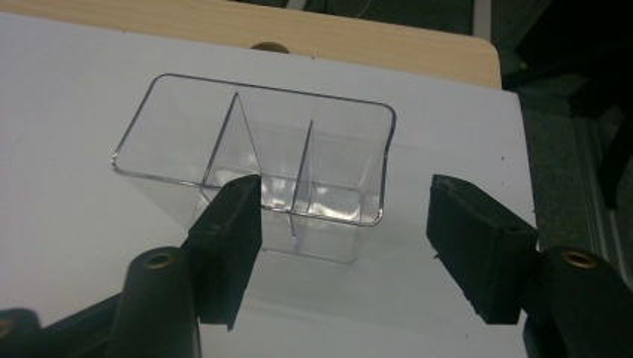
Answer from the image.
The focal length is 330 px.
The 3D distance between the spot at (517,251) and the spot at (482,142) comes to 23.2cm.
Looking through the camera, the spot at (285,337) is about 20.5cm away.
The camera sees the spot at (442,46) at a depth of 35.3cm.
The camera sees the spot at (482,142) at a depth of 27.3cm.
